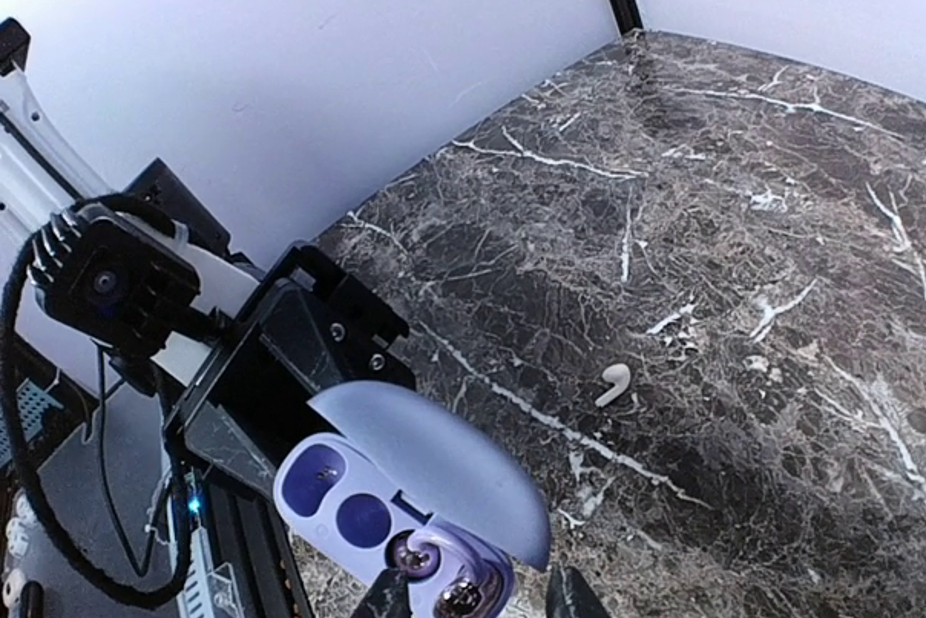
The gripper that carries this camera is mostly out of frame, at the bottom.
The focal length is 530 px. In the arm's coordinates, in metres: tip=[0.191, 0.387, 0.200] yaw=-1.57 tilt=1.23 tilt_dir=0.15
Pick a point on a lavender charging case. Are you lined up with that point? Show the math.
Lavender charging case: at (403, 465)
Spot straight below the gripper: (511, 610)
Error right in the picture ≈ -0.009 m
Error up in the picture ≈ 0.023 m
Picture right, in the arm's axes = (cos(yaw), sin(yaw)) = (cos(-1.57), sin(-1.57)) = (0.001, -1.000)
Picture up, in the arm's axes = (-sin(yaw), cos(yaw)) = (1.000, 0.001)
Move = error right · picture right + error up · picture up = -0.009 · (0.001, -1.000) + 0.023 · (1.000, 0.001) = (0.023, 0.009) m
New position = tip + move = (0.191, 0.387) + (0.023, 0.009) = (0.214, 0.396) m
Distance to move = √(0.023² + 0.009²) = 0.025 m
Lined up (within 0.02 m)? 0.025 ≥ 0.02, so no
